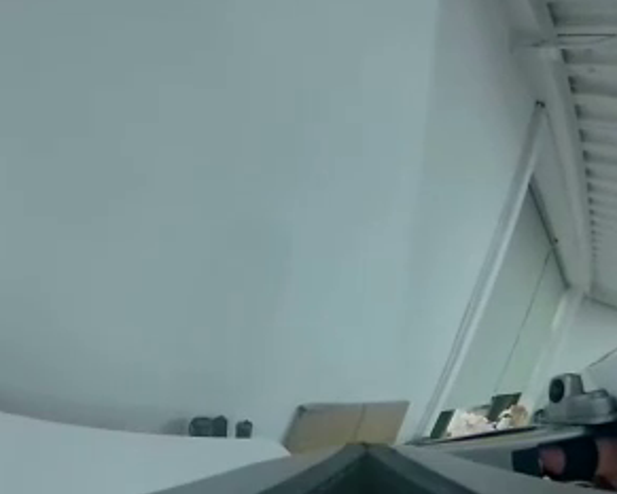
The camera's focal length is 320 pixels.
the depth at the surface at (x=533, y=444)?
Approximately 4.8 inches.

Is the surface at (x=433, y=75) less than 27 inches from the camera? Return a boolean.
False

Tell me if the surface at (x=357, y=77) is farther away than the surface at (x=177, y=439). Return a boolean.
True

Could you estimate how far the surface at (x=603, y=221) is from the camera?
Approximately 90.7 inches.

